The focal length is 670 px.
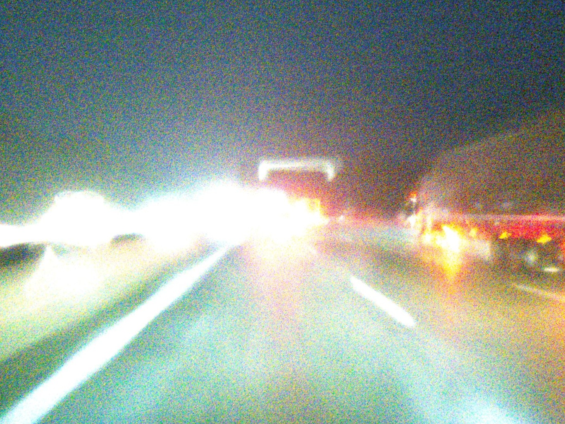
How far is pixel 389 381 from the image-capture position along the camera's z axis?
5975 mm

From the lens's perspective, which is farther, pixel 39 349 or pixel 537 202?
pixel 537 202

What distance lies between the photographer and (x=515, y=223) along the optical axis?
18733 millimetres

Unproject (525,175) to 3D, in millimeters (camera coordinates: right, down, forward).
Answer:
(6492, -935, 17827)

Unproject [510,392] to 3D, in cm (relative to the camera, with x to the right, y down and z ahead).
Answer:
(196, 149, 575)

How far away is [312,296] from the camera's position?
477 inches

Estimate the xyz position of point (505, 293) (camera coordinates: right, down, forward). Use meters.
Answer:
(4.26, 1.49, 12.78)

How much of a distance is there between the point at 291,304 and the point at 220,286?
115 inches

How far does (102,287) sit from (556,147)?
369 inches

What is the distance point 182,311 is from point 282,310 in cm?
155

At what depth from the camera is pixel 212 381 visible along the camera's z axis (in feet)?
19.6

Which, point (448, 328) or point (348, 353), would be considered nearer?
point (348, 353)

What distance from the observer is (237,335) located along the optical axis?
817cm

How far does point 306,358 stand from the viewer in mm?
6867

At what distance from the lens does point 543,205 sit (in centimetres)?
1701

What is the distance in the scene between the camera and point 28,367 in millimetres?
6497

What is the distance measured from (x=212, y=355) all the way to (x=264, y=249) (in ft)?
78.2

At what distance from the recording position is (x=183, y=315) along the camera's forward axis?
32.7 ft

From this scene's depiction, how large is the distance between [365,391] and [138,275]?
29.9 ft

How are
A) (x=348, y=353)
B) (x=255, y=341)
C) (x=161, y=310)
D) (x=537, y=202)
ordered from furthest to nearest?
(x=537, y=202) → (x=161, y=310) → (x=255, y=341) → (x=348, y=353)

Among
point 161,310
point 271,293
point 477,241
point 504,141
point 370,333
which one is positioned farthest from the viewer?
point 477,241

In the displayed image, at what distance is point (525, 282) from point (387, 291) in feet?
15.6
